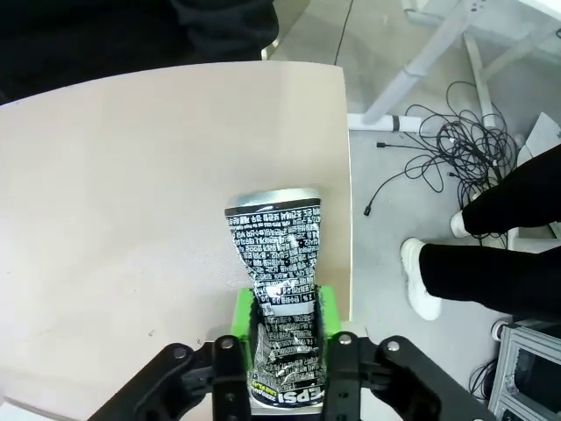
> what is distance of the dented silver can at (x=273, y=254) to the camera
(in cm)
13.4 cm or so.
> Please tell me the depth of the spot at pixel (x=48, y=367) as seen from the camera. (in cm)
Maybe 18.3 cm.
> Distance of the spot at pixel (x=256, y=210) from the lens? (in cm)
It's roughly 13.4 cm from the lens.
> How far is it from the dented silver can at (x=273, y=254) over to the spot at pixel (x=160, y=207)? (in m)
0.094 m
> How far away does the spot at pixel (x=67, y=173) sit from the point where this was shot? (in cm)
Roughly 19.0 cm from the viewpoint.
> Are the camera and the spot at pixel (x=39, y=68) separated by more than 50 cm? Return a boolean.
false
